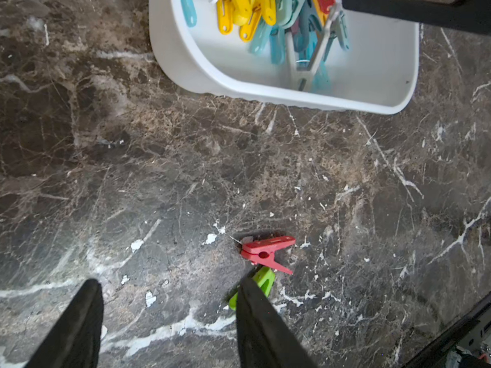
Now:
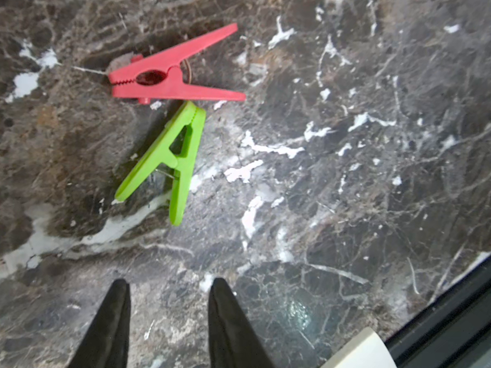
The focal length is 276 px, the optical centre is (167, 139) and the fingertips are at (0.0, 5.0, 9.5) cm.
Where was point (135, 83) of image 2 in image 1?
[257, 255]
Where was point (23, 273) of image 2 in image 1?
[176, 337]
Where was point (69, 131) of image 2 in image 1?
[219, 265]
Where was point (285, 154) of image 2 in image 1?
[295, 304]
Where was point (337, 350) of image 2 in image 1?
out of view
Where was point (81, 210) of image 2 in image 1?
[210, 308]
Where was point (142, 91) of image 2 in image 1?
[258, 259]
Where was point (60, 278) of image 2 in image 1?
[189, 345]
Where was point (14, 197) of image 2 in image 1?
[187, 293]
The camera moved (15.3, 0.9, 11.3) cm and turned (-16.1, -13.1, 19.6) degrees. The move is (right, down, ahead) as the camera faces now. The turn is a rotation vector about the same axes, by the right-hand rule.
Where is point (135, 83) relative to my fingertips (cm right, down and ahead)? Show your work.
In image 1: (257, 255)
Lens distortion: small
With the camera's turn undone = (257, 255) rotated by (16.1, 13.1, -19.6) degrees = (349, 132)
Shift in x = 349 - 135 = 214 px
Pixels from centre = 349 - 167 = 182 px
Depth = (focal length × move right - pixels from centre × move ahead) / shift = (276 × 15.3 - 182 × 11.3) / 214 = (4222.8 - 2056.6) / 214 = 2166.2 / 214 = 10.1 cm
Right of the camera ≈ -1.2 cm
Down from the camera ≈ -1.9 cm
From the fingertips = (right, down, depth) - fingertips = (-1.2, -1.9, 10.1) - (0.0, 5.0, 9.5) = (-1.2, -6.9, 0.6) cm
Between the fingers? no
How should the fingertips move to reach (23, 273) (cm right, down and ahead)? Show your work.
In image 1: (176, 337)
Lens distortion: small
With the camera's turn undone = (176, 337) rotated by (16.1, 13.1, -19.6) degrees = (283, 223)
Shift in x = 283 - 23 = 260 px
Pixels from centre = 283 - 167 = 116 px
Depth = (focal length × move right - pixels from centre × move ahead) / shift = (276 × 15.3 - 116 × 11.3) / 260 = (4222.8 - 1310.8) / 260 = 2912 / 260 = 11.2 cm
Right of the camera ≈ -5.9 cm
Down from the camera ≈ 5.1 cm
From the fingertips = (right, down, depth) - fingertips = (-5.9, 5.1, 11.2) - (0.0, 5.0, 9.5) = (-5.9, 0.1, 1.7) cm
Between the fingers? no
